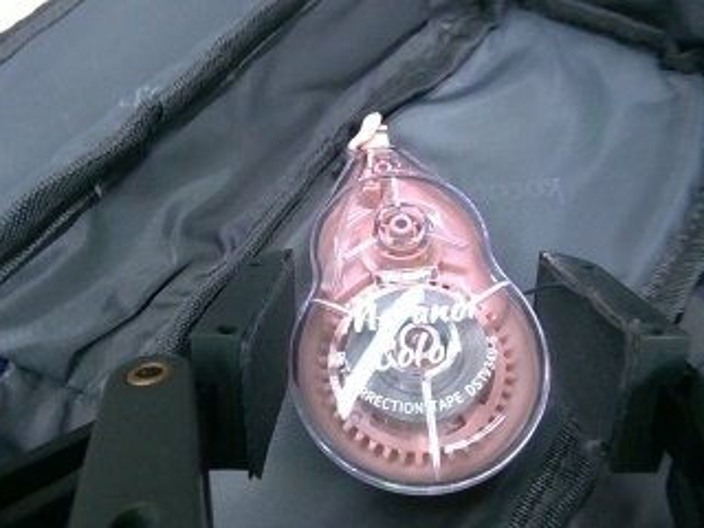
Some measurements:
Looking through the camera, the point at (603, 243) is about 12cm away.
The point at (397, 45) has a depth from the camera of 15cm.
The point at (513, 155) appears at a camera distance of 14cm.
The point at (603, 243) and the point at (680, 443) sit about 7cm from each other.
In camera coordinates, the point at (680, 443) has a depth of 6cm.
When the point at (135, 293) and the point at (139, 443) are compared by camera distance, the farther is the point at (135, 293).
Straight-line distance, the point at (7, 216) to the point at (513, 155): 13cm.
